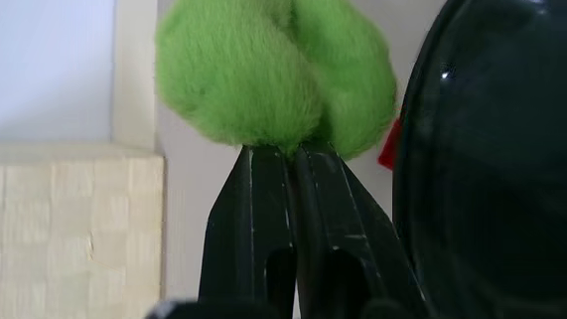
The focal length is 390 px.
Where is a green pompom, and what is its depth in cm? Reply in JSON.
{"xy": [270, 60], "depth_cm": 8.9}
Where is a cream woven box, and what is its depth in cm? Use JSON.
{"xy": [52, 227], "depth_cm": 32.3}
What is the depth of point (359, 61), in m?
0.10
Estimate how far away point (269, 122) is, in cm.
8.7
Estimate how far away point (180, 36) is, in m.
0.10
